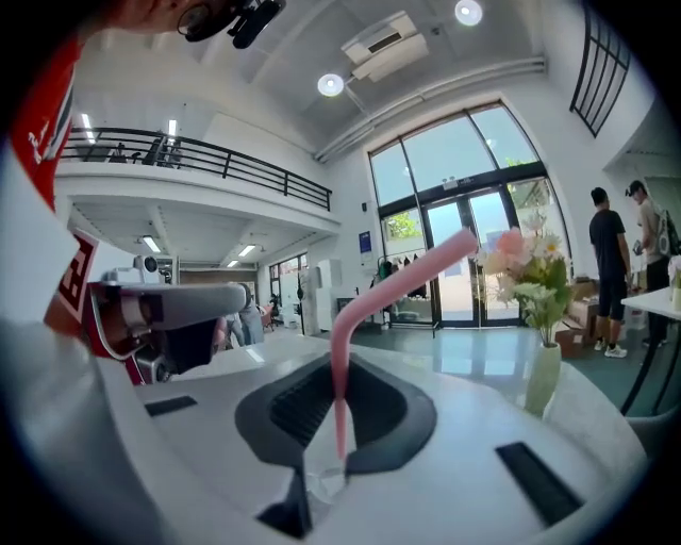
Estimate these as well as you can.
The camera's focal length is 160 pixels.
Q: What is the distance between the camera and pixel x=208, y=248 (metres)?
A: 4.089 metres
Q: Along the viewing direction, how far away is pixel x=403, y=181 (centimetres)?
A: 310.4 centimetres
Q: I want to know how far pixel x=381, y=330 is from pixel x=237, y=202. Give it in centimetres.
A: 362.9 centimetres
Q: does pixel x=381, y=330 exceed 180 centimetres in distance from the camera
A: Yes
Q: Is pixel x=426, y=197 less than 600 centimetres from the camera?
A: Yes
